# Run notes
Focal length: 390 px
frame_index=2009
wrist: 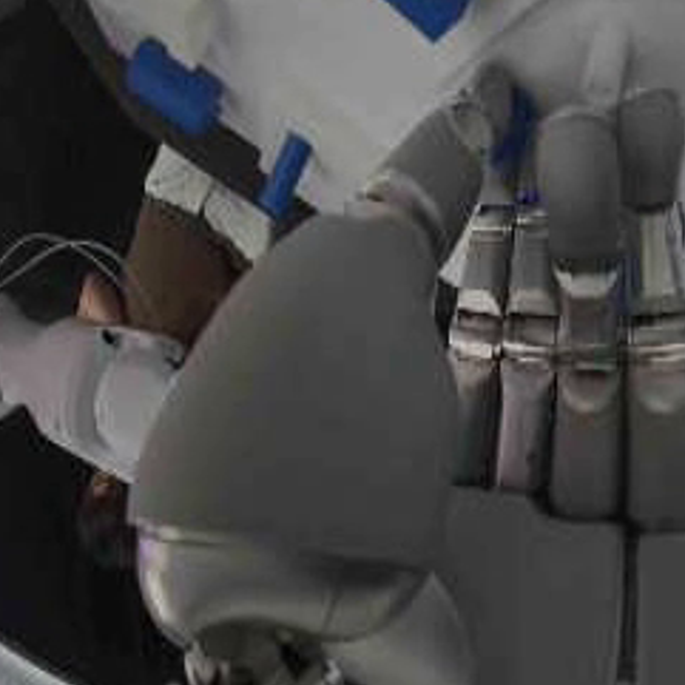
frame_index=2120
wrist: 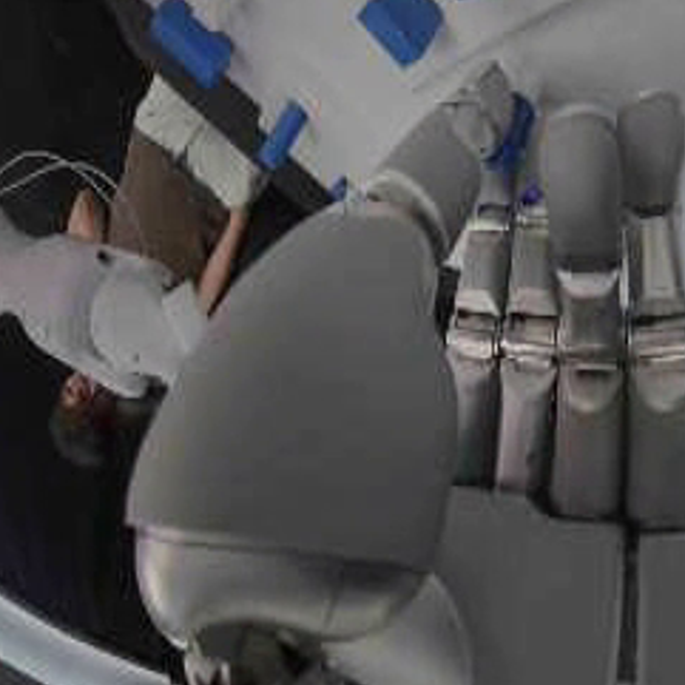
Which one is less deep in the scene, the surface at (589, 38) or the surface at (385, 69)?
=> the surface at (589, 38)
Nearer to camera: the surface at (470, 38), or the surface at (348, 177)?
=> the surface at (470, 38)
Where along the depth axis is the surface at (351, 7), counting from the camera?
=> 5.1 inches
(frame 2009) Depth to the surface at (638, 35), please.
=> 2.3 inches
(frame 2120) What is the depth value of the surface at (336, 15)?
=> 5.5 inches
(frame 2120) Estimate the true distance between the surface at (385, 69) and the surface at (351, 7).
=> 1.2 inches
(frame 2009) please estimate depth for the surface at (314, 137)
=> 7.4 inches
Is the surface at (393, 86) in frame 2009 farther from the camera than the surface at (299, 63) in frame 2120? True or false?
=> false
